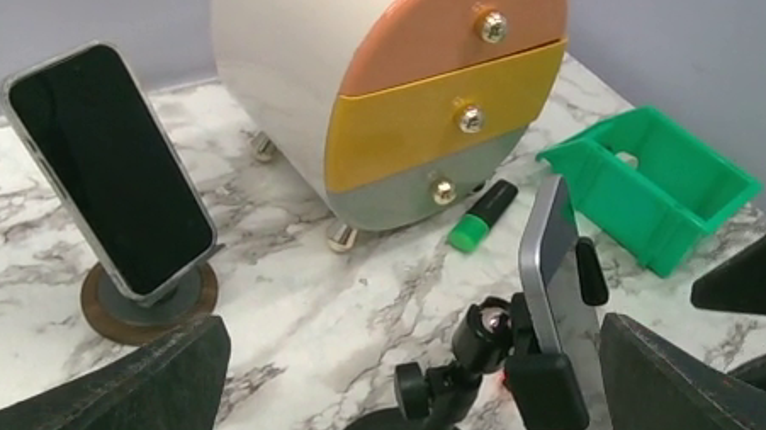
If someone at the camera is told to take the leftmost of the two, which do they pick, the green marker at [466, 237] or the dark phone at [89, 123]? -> the dark phone
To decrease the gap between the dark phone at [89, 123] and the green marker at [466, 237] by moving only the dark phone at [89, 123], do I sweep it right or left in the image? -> right
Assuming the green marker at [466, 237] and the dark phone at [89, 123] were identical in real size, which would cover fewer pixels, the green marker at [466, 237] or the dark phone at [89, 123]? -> the green marker
